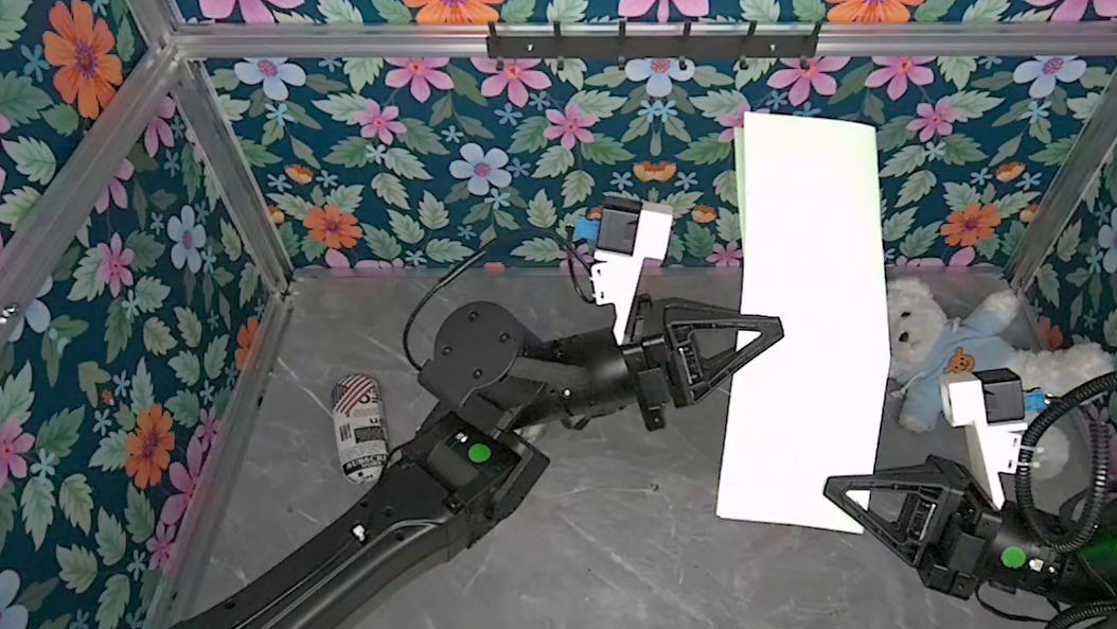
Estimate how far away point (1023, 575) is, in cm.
52.0
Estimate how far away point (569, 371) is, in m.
0.479
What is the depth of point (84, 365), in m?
0.836
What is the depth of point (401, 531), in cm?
48.8
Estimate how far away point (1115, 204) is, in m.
1.048
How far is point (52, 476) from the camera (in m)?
0.793
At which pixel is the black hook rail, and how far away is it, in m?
(559, 46), 0.941 m
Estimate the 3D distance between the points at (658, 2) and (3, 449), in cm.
83.3
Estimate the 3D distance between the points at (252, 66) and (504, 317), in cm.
72.9
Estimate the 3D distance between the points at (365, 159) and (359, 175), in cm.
2.5
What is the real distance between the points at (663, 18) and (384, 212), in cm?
50.7
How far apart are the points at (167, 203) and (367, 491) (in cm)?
68.5
